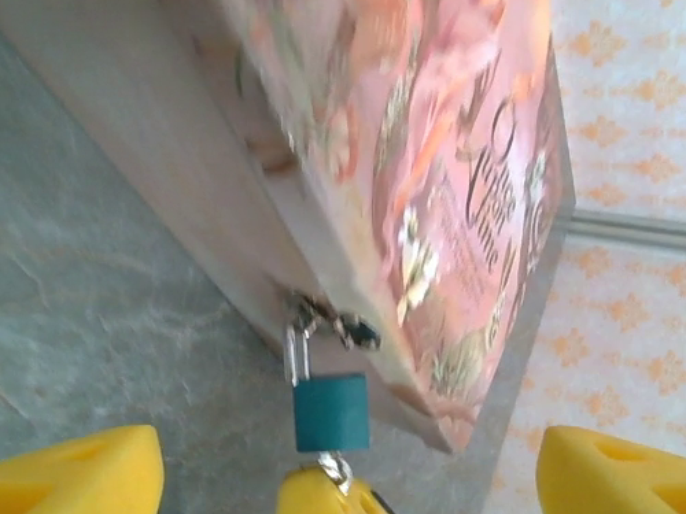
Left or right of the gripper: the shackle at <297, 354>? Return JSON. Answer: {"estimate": "left"}
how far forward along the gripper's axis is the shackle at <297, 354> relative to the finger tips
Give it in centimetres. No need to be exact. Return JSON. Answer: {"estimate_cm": 8}
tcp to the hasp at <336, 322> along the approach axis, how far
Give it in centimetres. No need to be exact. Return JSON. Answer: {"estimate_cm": 8}
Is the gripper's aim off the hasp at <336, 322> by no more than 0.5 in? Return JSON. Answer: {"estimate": false}
